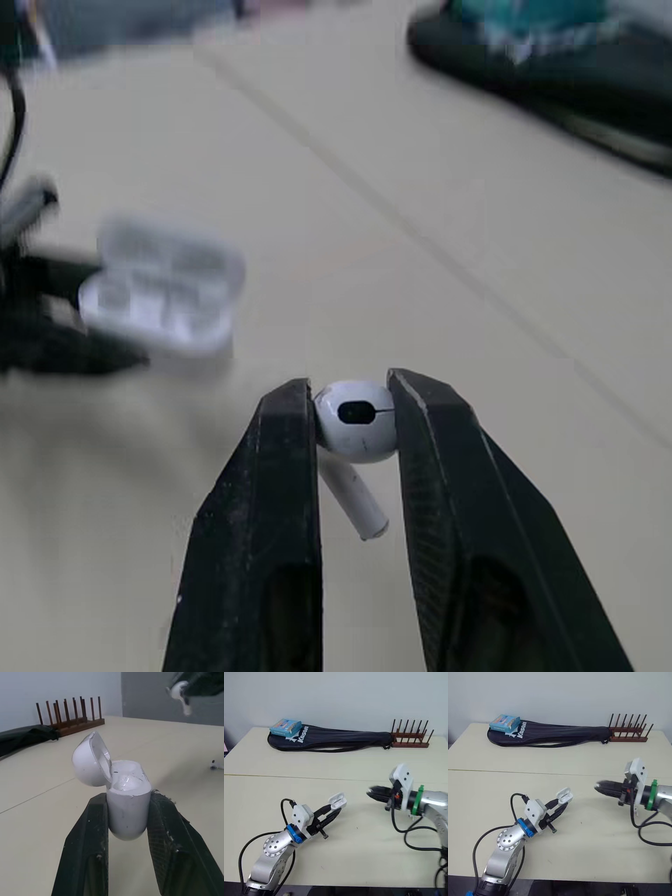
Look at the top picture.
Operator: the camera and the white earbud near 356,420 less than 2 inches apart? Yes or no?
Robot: No
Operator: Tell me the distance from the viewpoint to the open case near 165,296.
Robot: Approx. 7.3 inches
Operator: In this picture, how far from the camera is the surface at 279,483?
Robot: Approx. 2.7 inches
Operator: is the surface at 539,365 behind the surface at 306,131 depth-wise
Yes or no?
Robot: No
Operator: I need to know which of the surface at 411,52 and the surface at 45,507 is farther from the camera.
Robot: The surface at 411,52
